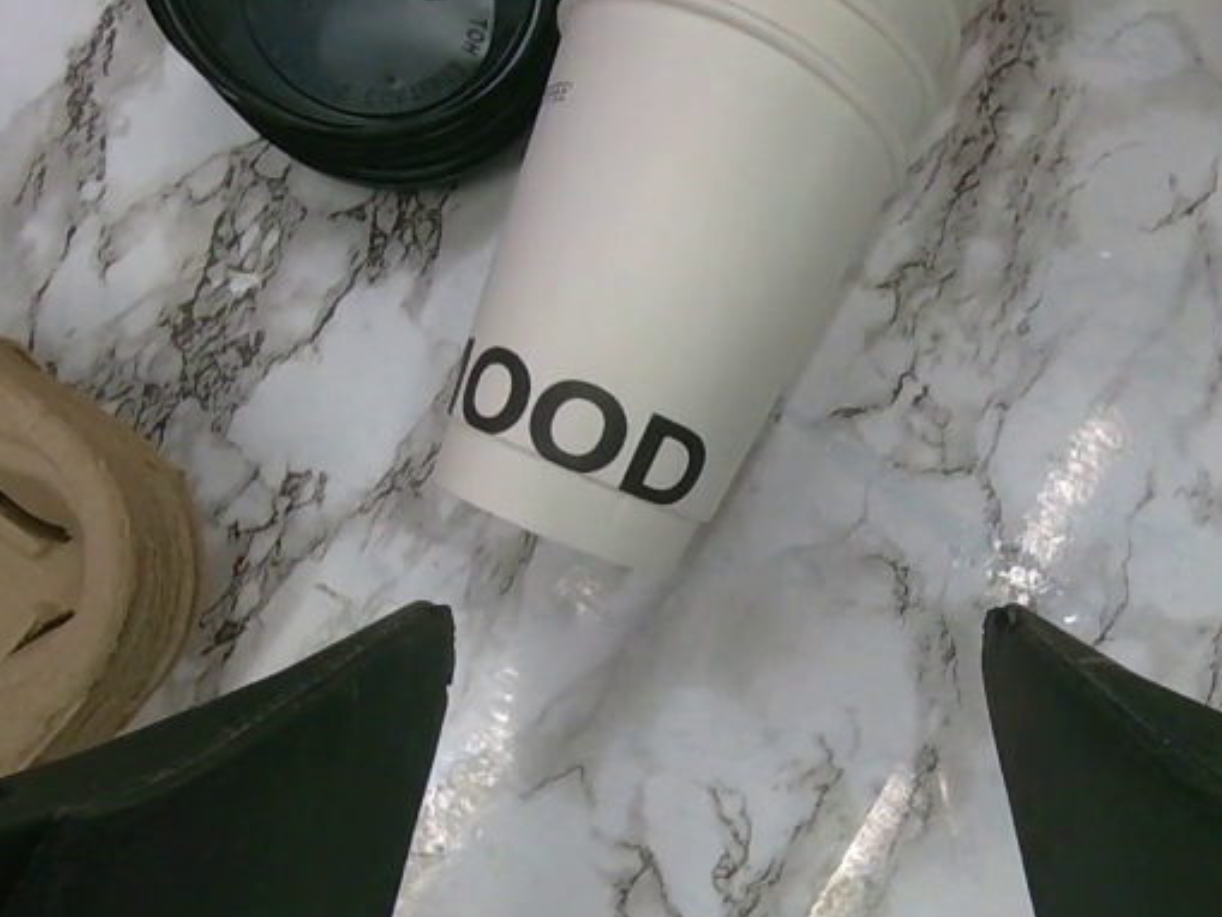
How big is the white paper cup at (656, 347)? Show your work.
Physical span ≈ 11.2 cm
Edge pixels: (598, 554), (751, 14)
Span in the image = sqrt((751 - 598)^2 + (554 - 14)^2) = 561 px
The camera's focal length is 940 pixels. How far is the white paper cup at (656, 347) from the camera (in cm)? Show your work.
Depth = focal length * physical span / span in the image = 940 * 11.2 / 561 = 18.8 cm
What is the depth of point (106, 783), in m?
0.080
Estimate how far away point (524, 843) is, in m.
0.247
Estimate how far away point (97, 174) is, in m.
0.251
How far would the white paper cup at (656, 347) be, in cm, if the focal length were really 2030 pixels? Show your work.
Depth = focal length * physical span / span in the image = 2030 * 11.2 / 561 = 40.5 cm
